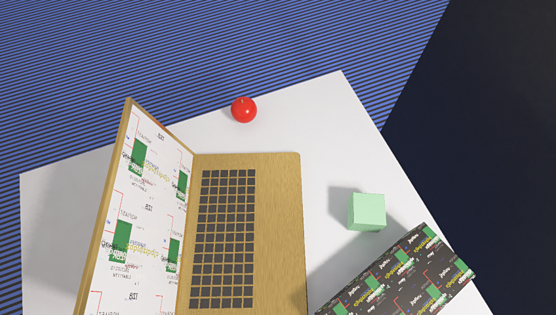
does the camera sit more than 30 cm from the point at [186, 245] Yes.
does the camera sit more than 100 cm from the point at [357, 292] No.
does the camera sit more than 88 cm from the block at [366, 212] No.
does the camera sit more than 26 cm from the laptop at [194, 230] Yes.
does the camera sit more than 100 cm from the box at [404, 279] No.
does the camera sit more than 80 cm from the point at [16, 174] Yes.
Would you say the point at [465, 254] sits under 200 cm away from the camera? Yes.
